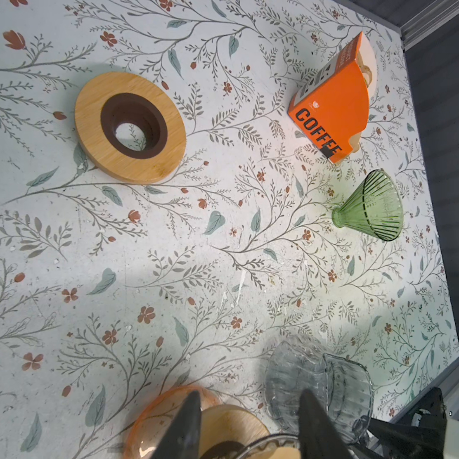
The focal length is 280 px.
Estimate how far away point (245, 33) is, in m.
0.39
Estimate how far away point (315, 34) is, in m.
0.47
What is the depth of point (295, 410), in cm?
31.2
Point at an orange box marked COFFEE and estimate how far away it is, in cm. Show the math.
Location: (330, 105)
Edge pixels: (320, 69), (368, 119)
Size in the image = √((368 − 320)² + (119 − 69)²) = 69 px
True size ≈ 8.9 cm
Distance = focal length × true size ÷ size in the image = 280 × 8.9 ÷ 69 = 36.1 cm
